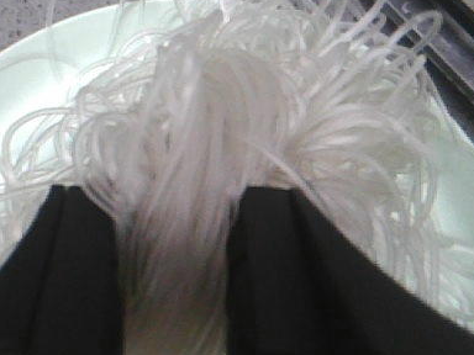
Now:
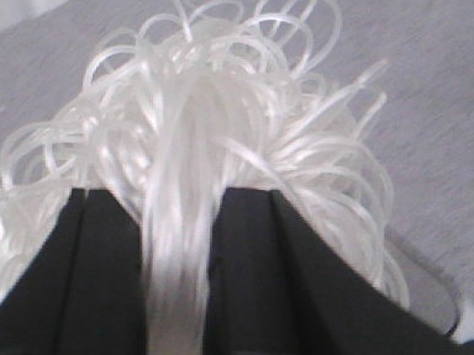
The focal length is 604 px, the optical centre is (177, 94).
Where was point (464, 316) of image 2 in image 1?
out of view
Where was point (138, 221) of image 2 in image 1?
moved
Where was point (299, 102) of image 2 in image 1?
moved
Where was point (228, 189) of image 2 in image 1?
moved
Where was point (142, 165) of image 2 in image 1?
moved
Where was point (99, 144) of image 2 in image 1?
moved
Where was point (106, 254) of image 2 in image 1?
on the gripper
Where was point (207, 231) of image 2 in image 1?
moved
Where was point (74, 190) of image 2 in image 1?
on the gripper
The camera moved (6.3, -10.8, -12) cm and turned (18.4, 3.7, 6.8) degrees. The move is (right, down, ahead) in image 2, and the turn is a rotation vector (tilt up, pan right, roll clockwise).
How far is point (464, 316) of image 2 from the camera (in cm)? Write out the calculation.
Same point in image 1: out of view, so can't triangulate
Depth ≈ 32.1 cm
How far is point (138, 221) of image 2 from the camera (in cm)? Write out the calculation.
Same point in image 1: it moved, so can't triangulate
Depth ≈ 10.7 cm
